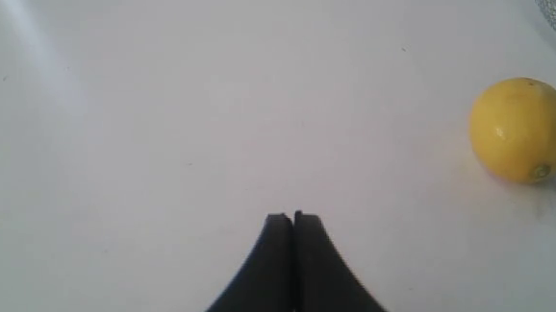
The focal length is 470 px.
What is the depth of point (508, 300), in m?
0.228
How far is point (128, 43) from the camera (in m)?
0.448
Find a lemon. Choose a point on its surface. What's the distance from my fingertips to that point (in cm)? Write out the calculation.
Where the fingertips would meet: at (293, 248), depth: about 12.0 cm
Lemon: at (521, 120), depth: about 25.3 cm
Ahead = object depth - fingertip depth = 25.3 - 12.0 = 13.3 cm
Right of the fingertips: about 12.3 cm
Down from the fingertips: about -3.3 cm
Distance = sqrt(ahead^2 + right^2 + down^2) = sqrt(13.3^2 + 12.3^2 + (-3.3)^2) = 18.4 cm
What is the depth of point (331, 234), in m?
0.266
